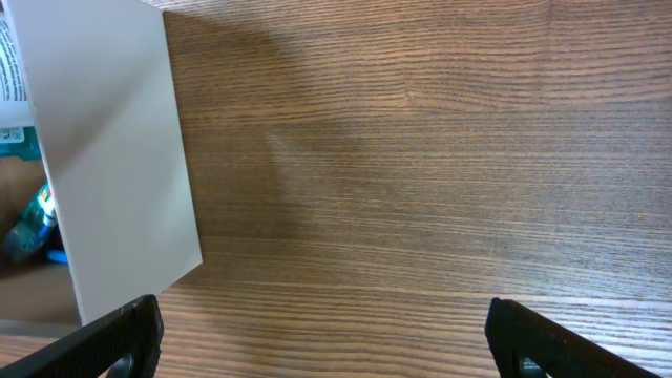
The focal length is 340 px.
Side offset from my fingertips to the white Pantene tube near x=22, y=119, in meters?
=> left by 0.151 meters
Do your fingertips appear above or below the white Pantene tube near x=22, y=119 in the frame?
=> below
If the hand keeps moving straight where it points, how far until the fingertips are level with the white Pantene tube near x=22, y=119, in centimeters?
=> 8.9 centimeters
